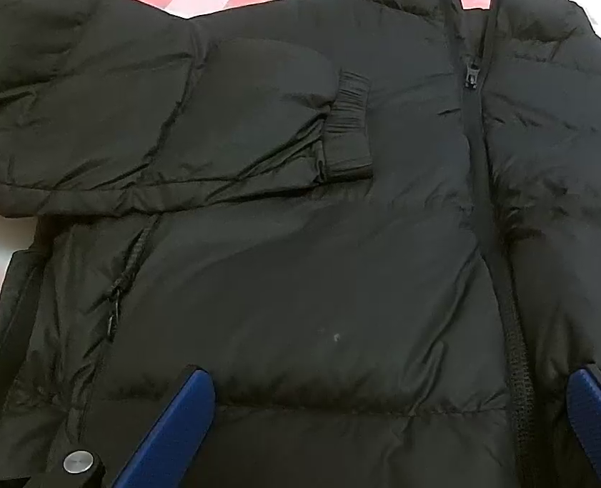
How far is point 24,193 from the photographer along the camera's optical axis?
206 millimetres

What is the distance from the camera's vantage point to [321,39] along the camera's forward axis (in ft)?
1.062

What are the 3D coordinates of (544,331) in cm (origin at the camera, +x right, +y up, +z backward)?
(7.4, -2.7, -11.9)

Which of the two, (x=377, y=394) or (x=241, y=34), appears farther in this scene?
(x=241, y=34)

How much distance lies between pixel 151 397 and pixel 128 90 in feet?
0.636

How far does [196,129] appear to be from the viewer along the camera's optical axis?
0.774ft

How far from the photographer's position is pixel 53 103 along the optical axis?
0.781 ft

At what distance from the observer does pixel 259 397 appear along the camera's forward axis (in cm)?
13.0

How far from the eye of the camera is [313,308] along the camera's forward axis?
0.148m

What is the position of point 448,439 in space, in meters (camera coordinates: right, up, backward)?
(0.039, -0.054, -0.107)

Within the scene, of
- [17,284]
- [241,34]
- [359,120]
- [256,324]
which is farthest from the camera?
[241,34]

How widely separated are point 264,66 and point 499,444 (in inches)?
9.93

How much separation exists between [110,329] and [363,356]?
11.6 centimetres

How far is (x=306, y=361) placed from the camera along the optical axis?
0.433 ft

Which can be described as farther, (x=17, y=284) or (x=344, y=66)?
(x=344, y=66)

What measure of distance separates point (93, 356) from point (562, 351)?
18.4cm

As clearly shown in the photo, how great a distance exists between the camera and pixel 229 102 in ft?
0.814

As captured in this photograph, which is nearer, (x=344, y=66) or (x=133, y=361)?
(x=133, y=361)

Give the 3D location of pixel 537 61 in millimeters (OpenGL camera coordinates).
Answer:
(200, 164, -319)

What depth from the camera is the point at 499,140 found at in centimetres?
25.1

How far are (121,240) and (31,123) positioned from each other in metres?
0.110

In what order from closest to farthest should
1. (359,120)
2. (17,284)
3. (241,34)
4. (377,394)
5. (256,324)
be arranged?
(377,394) < (256,324) < (17,284) < (359,120) < (241,34)

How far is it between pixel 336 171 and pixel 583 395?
0.163 meters
